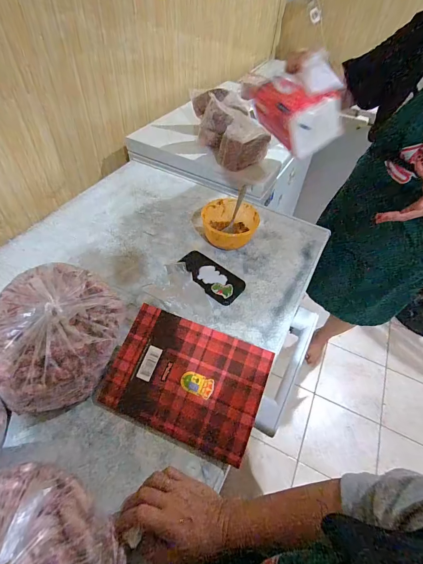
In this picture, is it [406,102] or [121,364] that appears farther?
[406,102]

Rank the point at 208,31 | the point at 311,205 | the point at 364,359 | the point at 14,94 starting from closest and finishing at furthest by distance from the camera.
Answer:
1. the point at 14,94
2. the point at 208,31
3. the point at 364,359
4. the point at 311,205

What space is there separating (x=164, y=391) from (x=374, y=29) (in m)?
2.163

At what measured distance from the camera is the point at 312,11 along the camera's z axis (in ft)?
5.501

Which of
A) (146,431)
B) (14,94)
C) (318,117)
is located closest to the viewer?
(146,431)

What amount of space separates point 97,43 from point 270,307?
922mm

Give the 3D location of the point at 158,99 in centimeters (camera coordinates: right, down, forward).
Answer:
(-21.5, -74.0, 118.0)

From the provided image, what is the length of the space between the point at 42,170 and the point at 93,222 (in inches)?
8.09

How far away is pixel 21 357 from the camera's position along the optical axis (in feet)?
1.383

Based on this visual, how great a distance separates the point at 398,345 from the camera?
1537mm

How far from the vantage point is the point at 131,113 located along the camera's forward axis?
1091 millimetres

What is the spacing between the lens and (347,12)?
1616 mm

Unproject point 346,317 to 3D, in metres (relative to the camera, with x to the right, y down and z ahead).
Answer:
(0.511, 0.134, 1.103)

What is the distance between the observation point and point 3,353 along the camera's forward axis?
0.426 m

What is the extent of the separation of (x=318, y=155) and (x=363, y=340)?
102.6 centimetres

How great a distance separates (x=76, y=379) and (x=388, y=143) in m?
0.907

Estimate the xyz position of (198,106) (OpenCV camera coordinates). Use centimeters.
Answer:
(-4.7, -62.0, 102.5)

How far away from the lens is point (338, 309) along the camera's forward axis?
1.110 meters

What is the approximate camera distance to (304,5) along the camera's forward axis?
1.674 meters

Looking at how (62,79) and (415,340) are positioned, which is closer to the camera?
(62,79)

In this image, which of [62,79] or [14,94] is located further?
[62,79]

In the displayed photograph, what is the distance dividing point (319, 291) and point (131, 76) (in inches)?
40.83

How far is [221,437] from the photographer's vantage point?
1.426 ft
